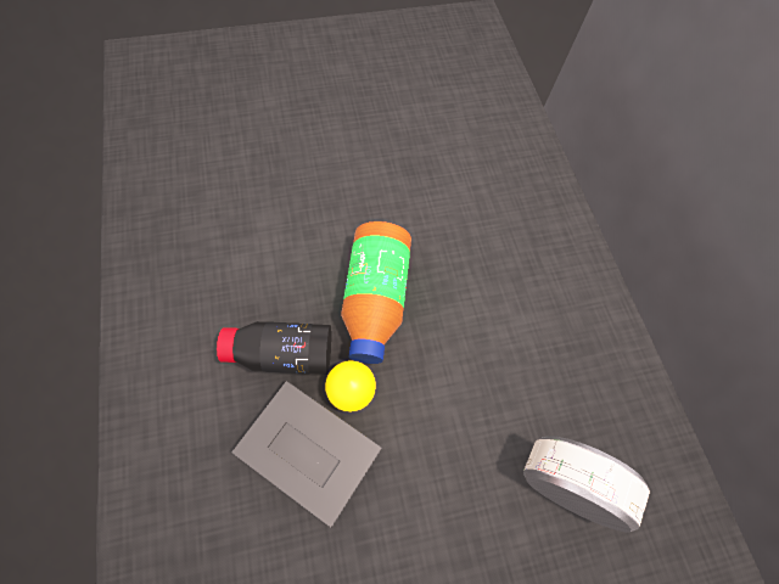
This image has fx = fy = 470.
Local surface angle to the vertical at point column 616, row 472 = 86°
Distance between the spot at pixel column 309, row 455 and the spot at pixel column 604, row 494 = 9 inches
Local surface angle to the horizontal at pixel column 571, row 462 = 36°
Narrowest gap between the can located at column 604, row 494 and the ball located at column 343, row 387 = 5 inches
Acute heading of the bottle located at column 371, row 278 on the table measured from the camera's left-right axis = 83°
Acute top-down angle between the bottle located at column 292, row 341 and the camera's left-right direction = 2°
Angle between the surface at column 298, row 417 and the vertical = 90°
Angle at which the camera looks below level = 66°
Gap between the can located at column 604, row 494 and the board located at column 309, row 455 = 5 inches
